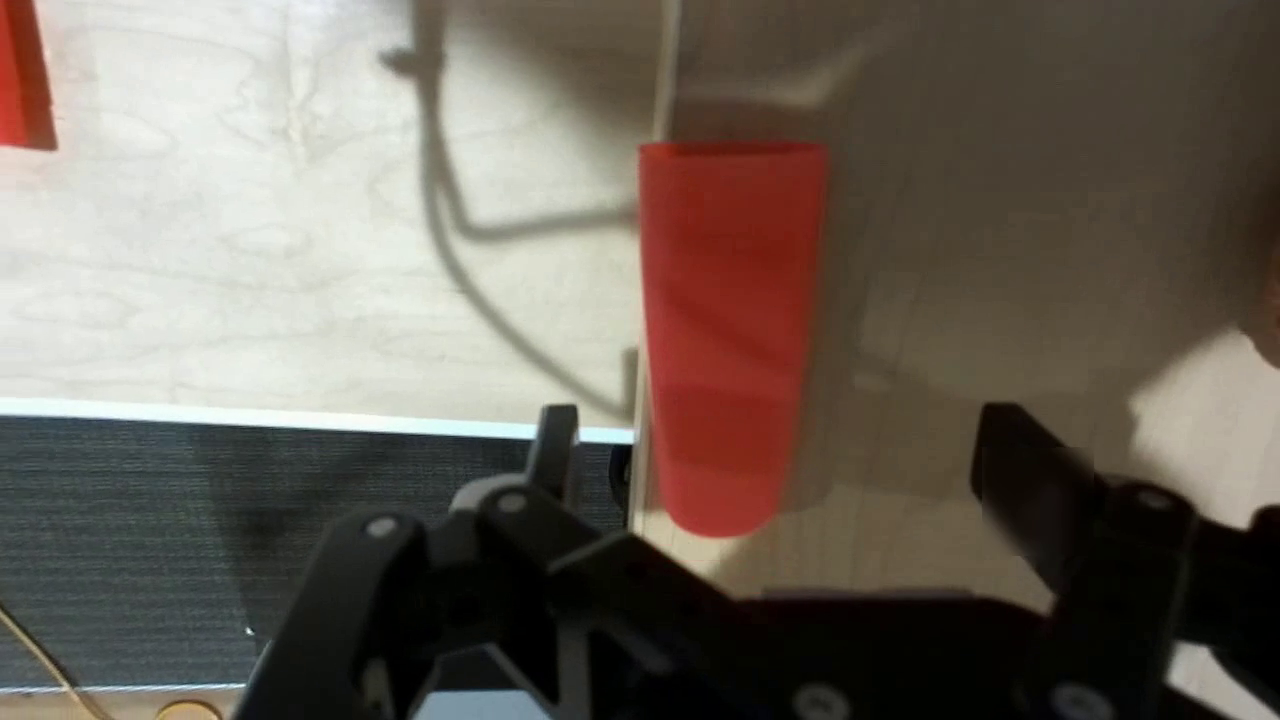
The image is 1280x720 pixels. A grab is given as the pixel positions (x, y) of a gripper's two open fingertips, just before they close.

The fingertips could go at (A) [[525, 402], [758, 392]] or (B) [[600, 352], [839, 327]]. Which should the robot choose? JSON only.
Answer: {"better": "B", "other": "finger_hits_object"}

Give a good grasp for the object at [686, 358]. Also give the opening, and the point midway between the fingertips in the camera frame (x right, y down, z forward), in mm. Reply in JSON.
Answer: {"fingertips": [[595, 360], [837, 352]], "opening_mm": 64, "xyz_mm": [19, -2, 193]}

